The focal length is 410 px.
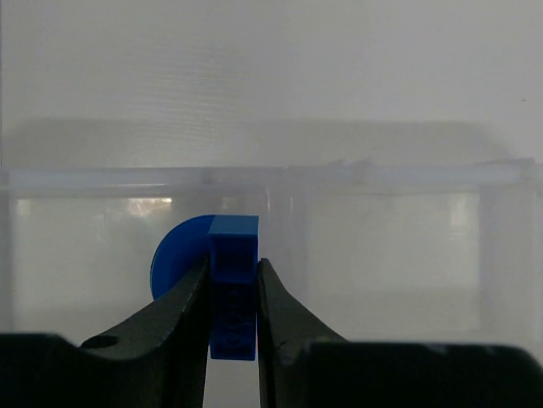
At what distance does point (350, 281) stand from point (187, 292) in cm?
18.6

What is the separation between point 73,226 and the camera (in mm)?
241

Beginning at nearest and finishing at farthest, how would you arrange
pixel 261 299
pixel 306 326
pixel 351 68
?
pixel 306 326 < pixel 261 299 < pixel 351 68

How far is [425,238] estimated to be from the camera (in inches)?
11.14

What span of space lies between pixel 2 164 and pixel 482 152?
12.34 inches

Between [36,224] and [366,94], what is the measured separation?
0.225 metres

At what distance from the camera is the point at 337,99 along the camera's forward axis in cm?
27.2

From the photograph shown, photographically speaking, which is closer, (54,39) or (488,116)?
(54,39)

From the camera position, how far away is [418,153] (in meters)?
0.282

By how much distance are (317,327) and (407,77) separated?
0.239 m

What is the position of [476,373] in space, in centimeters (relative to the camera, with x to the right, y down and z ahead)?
(1.7, 1.4, 3.5)

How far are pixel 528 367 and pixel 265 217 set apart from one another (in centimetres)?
22.8

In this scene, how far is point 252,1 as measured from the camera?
0.261 meters

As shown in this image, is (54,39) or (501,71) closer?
(54,39)

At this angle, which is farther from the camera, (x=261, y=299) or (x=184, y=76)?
(x=184, y=76)

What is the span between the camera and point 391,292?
0.915 ft

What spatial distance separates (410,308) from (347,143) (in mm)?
121

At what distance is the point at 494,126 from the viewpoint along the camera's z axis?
0.292m

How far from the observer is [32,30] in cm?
23.8

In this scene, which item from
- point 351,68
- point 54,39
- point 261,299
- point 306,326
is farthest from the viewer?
point 351,68

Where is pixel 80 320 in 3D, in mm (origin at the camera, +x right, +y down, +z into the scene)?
(-117, 71, 241)

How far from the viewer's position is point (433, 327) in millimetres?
284

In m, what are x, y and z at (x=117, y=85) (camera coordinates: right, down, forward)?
(-0.095, -0.073, 0.247)
